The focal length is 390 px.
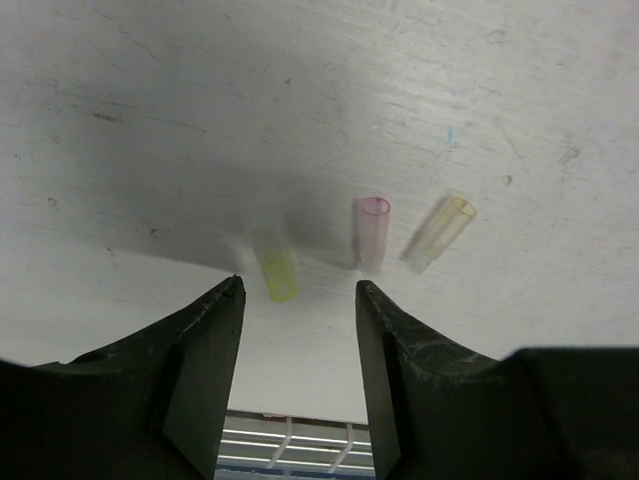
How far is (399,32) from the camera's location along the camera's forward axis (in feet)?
0.329

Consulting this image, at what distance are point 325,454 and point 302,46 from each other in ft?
0.952

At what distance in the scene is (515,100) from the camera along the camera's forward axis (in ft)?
0.371

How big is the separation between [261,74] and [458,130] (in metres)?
0.061

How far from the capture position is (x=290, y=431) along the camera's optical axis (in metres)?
0.269

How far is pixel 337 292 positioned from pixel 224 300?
6.1cm

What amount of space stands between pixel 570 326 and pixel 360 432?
163 mm

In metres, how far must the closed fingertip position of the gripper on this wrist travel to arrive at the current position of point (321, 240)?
0.020

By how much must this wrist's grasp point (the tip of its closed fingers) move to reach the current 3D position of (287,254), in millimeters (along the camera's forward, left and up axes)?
(3, 4, 13)

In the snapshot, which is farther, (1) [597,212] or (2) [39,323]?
(2) [39,323]

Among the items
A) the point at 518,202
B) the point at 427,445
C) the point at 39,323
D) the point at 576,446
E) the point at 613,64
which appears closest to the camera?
the point at 576,446

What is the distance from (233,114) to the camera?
4.49 inches

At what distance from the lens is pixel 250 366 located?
0.207m

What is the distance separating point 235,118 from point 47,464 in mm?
93

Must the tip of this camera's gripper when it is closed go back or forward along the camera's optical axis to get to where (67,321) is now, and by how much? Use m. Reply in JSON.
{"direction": "forward", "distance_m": 0.029}

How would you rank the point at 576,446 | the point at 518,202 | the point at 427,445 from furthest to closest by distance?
1. the point at 518,202
2. the point at 427,445
3. the point at 576,446

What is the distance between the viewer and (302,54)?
10.3cm

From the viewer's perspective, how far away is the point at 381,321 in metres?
0.099

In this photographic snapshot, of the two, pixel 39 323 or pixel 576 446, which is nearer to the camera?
pixel 576 446

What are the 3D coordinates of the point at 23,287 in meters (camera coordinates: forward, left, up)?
(0.162, 0.121, -0.018)

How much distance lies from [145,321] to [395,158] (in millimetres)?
132

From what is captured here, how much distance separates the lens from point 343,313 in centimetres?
17.8

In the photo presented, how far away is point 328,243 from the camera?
14.9 cm

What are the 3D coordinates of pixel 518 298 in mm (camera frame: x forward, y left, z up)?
(174, -93, -24)

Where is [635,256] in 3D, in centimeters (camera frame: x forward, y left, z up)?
(15.8, -13.2, -0.5)

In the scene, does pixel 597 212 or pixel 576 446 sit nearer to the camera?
pixel 576 446

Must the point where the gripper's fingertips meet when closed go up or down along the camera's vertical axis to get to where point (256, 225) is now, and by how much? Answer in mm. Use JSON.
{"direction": "up", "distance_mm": 23}
